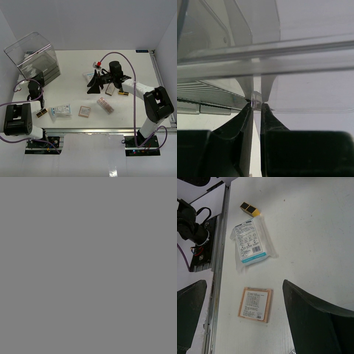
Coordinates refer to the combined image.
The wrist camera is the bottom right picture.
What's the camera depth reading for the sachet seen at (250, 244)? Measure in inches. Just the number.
13.6
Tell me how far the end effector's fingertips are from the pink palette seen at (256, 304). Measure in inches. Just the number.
6.9
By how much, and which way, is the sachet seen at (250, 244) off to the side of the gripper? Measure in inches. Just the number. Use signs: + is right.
0.2
